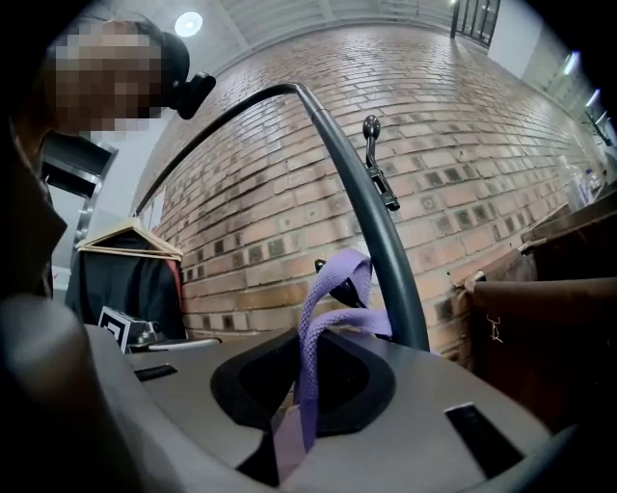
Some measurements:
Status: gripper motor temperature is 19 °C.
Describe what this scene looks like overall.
It is an indoor space with a brick wall, seen through a wide, curved lens. A grey surface with a purple strap is in front, with a dark curved bar rising behind it. Dark clothing hangs on the left near a person whose face is blurred out, and brown material is on the right.
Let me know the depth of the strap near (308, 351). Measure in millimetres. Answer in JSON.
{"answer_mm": 93}
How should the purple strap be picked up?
Grip the raised loop gently and lift it slowly so it doesn't snag on the black parts around it.
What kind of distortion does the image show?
Strong fisheye curving with dark corners.
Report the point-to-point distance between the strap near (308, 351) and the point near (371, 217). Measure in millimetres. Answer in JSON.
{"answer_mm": 108}
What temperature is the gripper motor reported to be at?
The gripper motor is reported to be at 19 °C.
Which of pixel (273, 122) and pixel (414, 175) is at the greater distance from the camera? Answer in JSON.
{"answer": "pixel (273, 122)"}
